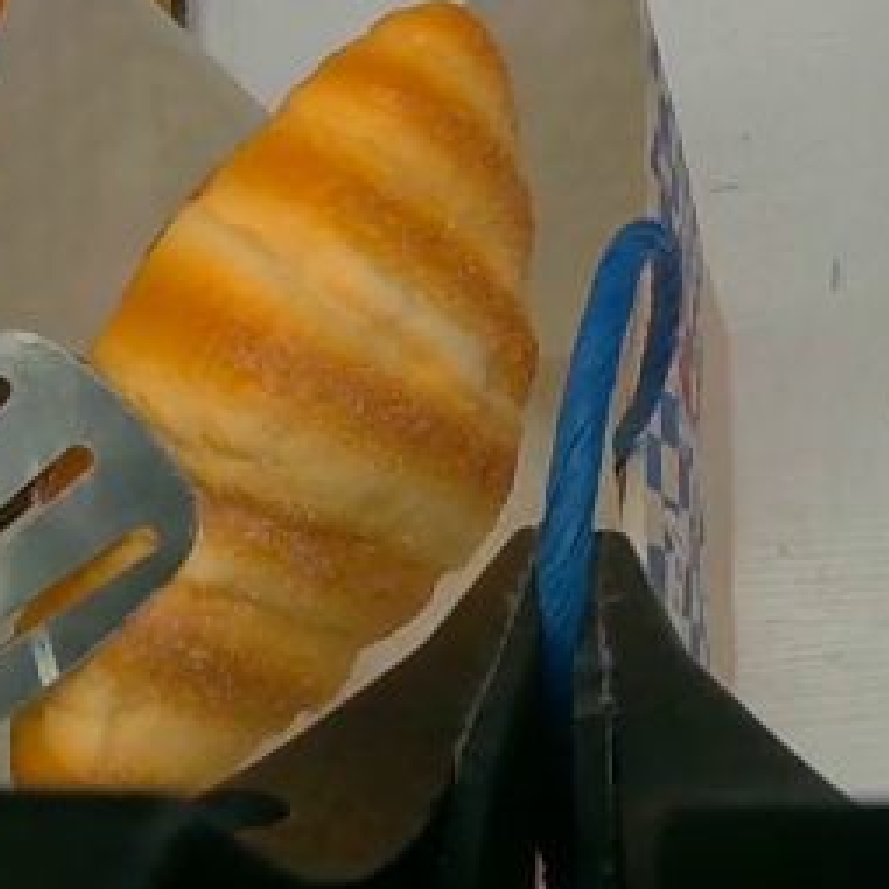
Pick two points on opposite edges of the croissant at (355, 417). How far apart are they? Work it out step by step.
Actual size ≈ 6.0 cm
Opposite edges: (97, 364), (515, 451)
Size in the image = sqrt((515 - 97)^2 + (451 - 364)^2) = 427 px
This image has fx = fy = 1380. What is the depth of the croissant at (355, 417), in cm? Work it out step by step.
Distance = focal length * actual size / size in the image = 1380 * 6.0 / 427 = 19.4 cm
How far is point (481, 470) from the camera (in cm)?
20.4
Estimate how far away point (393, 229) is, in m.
0.194
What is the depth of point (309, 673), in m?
0.198
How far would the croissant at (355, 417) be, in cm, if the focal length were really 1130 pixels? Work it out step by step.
Distance = focal length * actual size / size in the image = 1130 * 6.0 / 427 = 15.9 cm
